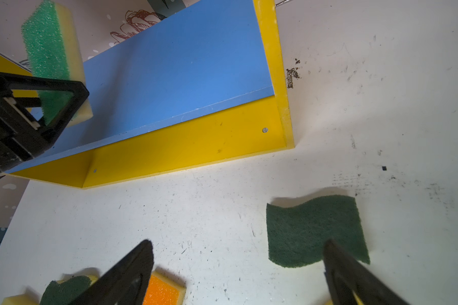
Q: In a Ken Burns effect going from the wavy dark-green-on-yellow sponge at pixel 300,226 to the green-topped sponge at pixel 48,29, does the view drift right or left?
A: Left
Q: To tow the wavy dark-green-on-yellow sponge at pixel 300,226 over to the green-topped sponge at pixel 48,29, which way should the robot drag it, right or left?
A: Left
